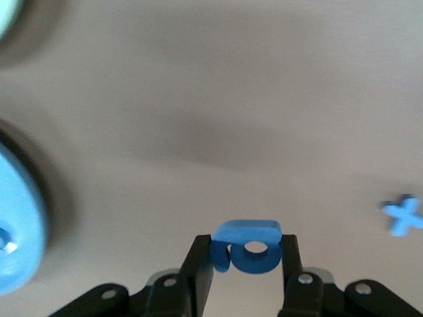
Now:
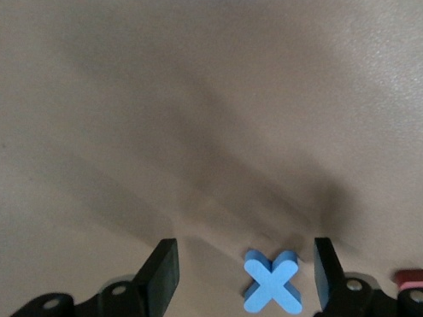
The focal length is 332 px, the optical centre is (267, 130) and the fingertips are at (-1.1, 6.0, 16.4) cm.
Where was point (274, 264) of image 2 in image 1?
[403, 204]
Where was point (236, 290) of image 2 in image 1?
[382, 227]
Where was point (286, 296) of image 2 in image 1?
[418, 219]
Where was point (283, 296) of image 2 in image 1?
[416, 221]
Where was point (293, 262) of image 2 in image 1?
[413, 198]
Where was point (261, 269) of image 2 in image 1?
[394, 210]
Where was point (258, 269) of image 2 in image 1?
[393, 210]
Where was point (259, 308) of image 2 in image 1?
[405, 231]
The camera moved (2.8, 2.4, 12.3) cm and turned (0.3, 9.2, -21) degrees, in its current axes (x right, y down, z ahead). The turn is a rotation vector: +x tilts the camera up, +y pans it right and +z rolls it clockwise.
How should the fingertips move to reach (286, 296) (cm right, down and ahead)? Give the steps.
Same point in image 1: (418, 219)
Lens distortion: small
Corrected for the turn = (418, 219) rotated by (-0.3, -9.2, 21) degrees = (320, 253)
Shift in y = 253 − 296 = -43 px
Pixels from centre = 253 − 130 = 123 px
Depth = (focal length × move down − pixels from centre × move ahead) ÷ shift = (332 × 2.4 − 123 × 12.3) ÷ (-43) = (796.8 − 1512.9) ÷ (-43) = -716.1 ÷ (-43) = 16.7 cm
Right of the camera = (x − centre x) × depth ÷ focal length = (286 − 267) × 16.7 ÷ 332 = 1.0 cm
Down from the camera = (y − centre y) × depth ÷ focal length = (296 − 130) × 16.7 ÷ 332 = 8.3 cm
Offset = (right, down, depth) − fingertips = (1.0, 8.3, 16.7) − (-1.1, 6.0, 16.4) = (2.1, 2.3, 0.3) cm
Would closing now pinch that exact spot? no
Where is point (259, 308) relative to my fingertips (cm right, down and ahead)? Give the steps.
Same point in image 1: (405, 231)
Lens distortion: small
Corrected for the turn = (405, 231) rotated by (-0.3, -9.2, 21) degrees = (304, 260)
Shift in y = 260 − 308 = -48 px
Pixels from centre = 260 − 130 = 130 px
Depth = (focal length × move down − pixels from centre × move ahead) ÷ shift = (332 × 2.4 − 130 × 12.3) ÷ (-48) = (796.8 − 1599) ÷ (-48) = -802.2 ÷ (-48) = 16.7 cm
Right of the camera = (x − centre x) × depth ÷ focal length = (259 − 267) × 16.7 ÷ 332 = -0.4 cm
Down from the camera = (y − centre y) × depth ÷ focal length = (308 − 130) × 16.7 ÷ 332 = 9.0 cm
Offset = (right, down, depth) − fingertips = (-0.4, 9.0, 16.7) − (-1.1, 6.0, 16.4) = (0.7, 3.0, 0.3) cm
Would closing now pinch that exact spot? no
